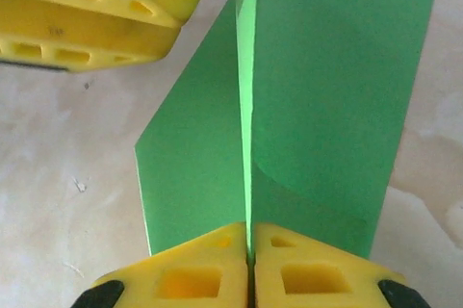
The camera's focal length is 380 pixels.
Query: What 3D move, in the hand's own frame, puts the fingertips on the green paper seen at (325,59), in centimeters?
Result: 3.0 cm right, 2.1 cm up, 7.4 cm forward
